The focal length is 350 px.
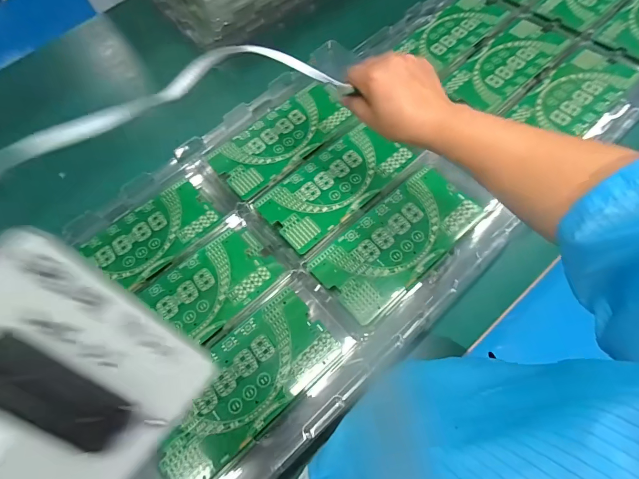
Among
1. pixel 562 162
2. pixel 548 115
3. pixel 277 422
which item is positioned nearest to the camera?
pixel 562 162

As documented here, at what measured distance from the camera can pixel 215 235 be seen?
1.710 feet

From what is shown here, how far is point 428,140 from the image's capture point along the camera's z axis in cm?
33.0

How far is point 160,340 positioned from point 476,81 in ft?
2.200

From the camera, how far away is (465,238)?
1.596 feet

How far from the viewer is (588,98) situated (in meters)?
0.584

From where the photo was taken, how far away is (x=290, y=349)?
1.465 feet

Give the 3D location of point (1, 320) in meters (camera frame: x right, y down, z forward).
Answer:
(-0.124, 0.031, 0.138)

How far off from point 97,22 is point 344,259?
0.987 m

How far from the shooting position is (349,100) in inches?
15.16

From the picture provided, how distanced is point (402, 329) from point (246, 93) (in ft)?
2.208

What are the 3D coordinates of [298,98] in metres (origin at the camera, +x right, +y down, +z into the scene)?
(-0.037, -0.243, 0.610)

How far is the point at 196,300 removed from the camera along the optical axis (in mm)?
481

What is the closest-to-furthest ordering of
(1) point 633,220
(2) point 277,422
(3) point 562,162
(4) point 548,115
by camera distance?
(1) point 633,220 < (3) point 562,162 < (2) point 277,422 < (4) point 548,115

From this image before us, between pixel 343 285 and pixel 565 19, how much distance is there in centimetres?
67.5

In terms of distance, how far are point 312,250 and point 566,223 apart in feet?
0.987

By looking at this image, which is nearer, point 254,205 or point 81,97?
point 254,205

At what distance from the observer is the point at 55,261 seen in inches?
5.80

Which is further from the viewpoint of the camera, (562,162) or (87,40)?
(87,40)

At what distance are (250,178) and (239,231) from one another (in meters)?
0.088

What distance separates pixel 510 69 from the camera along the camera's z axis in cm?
63.0

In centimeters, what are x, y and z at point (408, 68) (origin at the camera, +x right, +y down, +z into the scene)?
(8.5, -16.2, 33.6)

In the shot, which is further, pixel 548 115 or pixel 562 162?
pixel 548 115
